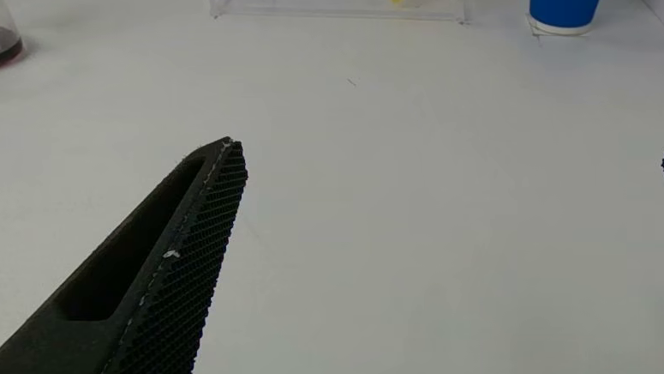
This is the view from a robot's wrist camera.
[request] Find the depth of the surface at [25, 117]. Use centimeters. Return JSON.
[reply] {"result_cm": 41.1}
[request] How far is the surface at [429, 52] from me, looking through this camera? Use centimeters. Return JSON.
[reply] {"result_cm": 46.3}
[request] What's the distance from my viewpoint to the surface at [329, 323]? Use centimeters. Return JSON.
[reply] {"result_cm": 26.1}
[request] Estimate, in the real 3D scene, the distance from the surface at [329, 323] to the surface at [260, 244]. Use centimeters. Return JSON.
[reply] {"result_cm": 6.4}
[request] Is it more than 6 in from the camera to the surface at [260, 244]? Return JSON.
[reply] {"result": true}
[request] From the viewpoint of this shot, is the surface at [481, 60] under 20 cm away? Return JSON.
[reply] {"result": false}
